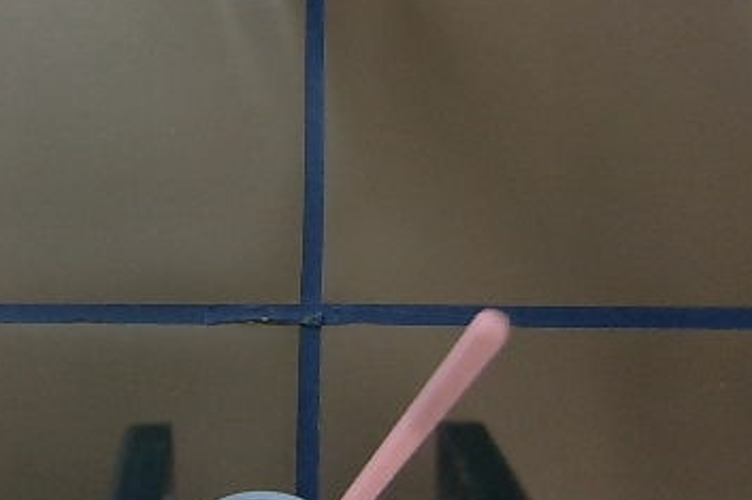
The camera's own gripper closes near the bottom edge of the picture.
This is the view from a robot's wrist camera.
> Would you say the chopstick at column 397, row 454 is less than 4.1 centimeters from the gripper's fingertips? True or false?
False.
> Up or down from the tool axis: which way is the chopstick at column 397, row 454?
Down.
